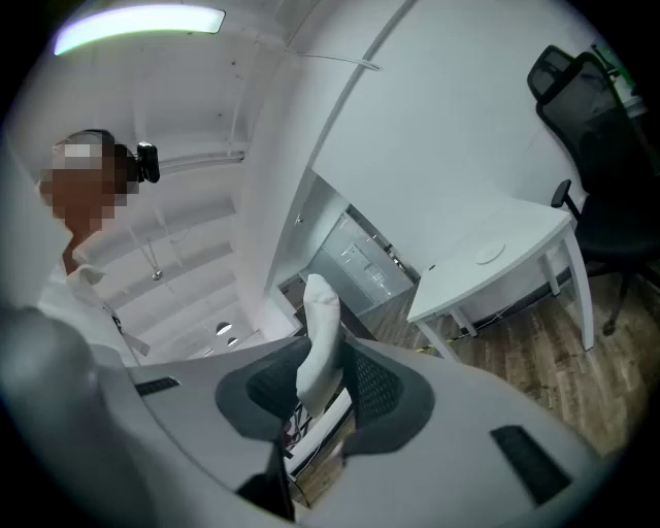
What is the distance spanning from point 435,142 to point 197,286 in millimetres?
5660

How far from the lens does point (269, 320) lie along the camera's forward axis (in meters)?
5.101

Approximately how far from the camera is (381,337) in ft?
8.769

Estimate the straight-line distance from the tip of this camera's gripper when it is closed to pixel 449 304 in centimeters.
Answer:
71.7

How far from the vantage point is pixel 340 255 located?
448.2 centimetres

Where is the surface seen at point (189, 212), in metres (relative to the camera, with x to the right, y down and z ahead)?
(-2.511, -0.878, 2.198)

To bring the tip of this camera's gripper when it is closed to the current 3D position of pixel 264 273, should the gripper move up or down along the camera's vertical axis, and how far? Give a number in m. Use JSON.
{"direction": "down", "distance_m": 0.204}

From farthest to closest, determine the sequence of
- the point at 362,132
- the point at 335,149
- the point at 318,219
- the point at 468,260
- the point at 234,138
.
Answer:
the point at 318,219
the point at 234,138
the point at 335,149
the point at 362,132
the point at 468,260

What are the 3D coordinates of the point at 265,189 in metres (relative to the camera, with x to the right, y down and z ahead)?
(-0.863, -0.995, 1.951)

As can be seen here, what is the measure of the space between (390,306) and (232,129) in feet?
14.548

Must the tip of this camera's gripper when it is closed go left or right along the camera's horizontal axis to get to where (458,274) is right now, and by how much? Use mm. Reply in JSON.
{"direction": "right", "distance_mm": 649}

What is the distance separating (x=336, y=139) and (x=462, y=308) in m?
1.780

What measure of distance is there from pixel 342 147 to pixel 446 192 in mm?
886

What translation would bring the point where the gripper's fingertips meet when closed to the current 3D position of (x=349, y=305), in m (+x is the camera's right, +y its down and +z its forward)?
(0.708, 1.444, 5.015)

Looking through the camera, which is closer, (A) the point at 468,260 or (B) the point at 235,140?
(A) the point at 468,260

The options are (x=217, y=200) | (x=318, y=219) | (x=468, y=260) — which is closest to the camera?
(x=468, y=260)

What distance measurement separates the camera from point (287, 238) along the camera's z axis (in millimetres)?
2380

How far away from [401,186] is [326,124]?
0.841 meters

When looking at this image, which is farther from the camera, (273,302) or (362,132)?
(273,302)

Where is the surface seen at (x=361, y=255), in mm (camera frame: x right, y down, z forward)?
(877, -165, 4062)

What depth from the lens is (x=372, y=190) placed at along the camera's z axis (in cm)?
116.8

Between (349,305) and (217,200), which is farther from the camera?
(349,305)

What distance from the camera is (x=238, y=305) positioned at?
18.277ft

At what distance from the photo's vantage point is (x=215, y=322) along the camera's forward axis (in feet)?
16.005

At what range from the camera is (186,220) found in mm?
2173

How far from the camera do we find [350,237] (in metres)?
4.049

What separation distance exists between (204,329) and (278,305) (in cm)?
340.5
